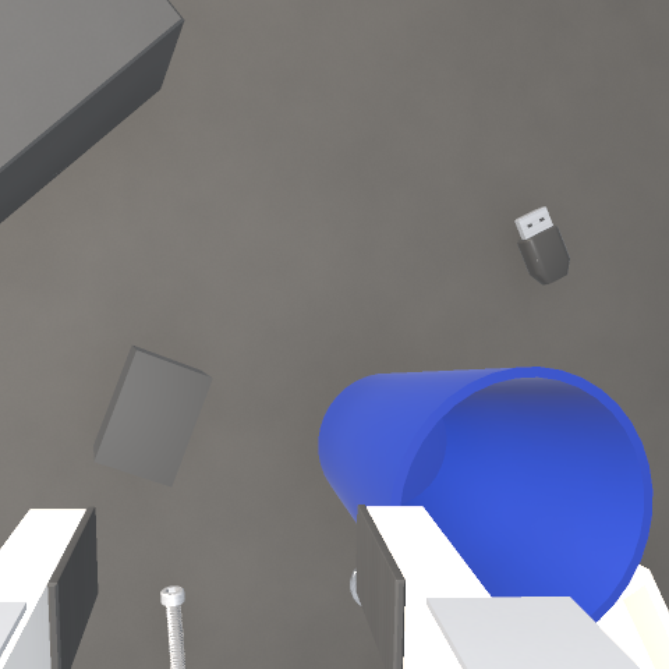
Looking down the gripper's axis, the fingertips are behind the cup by 11.1 cm.
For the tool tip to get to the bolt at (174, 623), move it 2.0 cm left, 8.2 cm down and 11.5 cm forward.
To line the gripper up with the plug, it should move 13.2 cm right and 6.3 cm up.
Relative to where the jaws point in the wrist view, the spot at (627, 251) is 6.1 cm up.
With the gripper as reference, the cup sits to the right.
